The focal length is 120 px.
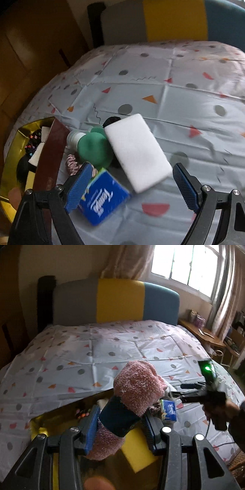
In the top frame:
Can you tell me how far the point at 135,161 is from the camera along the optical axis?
0.136 meters

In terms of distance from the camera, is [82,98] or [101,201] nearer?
[101,201]

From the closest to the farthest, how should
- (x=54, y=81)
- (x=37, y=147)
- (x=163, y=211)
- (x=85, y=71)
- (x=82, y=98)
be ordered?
(x=163, y=211), (x=37, y=147), (x=82, y=98), (x=85, y=71), (x=54, y=81)

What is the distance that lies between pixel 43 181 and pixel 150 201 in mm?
181

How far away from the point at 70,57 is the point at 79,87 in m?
1.012

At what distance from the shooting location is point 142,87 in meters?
0.273

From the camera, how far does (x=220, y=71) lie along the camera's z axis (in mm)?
225

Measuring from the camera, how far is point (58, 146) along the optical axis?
8.13 inches

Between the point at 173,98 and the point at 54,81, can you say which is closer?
the point at 173,98

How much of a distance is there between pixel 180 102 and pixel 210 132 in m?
0.088

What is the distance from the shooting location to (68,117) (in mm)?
281

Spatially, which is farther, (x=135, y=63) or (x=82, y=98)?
(x=135, y=63)

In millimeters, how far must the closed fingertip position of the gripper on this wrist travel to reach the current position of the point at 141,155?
19

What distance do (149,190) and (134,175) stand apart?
3.8 centimetres

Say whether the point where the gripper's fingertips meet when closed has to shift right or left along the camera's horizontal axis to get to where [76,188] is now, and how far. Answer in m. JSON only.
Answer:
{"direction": "left", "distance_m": 0.049}

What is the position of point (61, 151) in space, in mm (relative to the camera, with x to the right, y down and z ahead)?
(-130, 59, 214)

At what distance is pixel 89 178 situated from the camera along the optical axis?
0.099 meters

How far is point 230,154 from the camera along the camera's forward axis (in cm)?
12.0

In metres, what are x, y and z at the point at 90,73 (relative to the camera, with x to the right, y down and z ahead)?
(-0.131, -0.196, 0.418)

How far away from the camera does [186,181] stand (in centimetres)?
7.2

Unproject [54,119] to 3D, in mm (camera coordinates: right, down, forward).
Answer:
(-137, -9, 207)

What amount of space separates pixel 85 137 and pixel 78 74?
380 mm

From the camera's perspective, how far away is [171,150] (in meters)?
0.162

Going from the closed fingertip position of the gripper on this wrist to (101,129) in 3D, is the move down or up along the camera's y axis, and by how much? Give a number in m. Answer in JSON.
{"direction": "up", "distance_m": 0.035}

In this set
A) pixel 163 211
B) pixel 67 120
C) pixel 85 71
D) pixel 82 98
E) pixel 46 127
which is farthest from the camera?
pixel 85 71

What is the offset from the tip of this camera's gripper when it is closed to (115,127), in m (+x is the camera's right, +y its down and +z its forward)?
(-0.021, -0.040, 0.030)

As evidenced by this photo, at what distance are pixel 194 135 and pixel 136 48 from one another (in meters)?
0.429
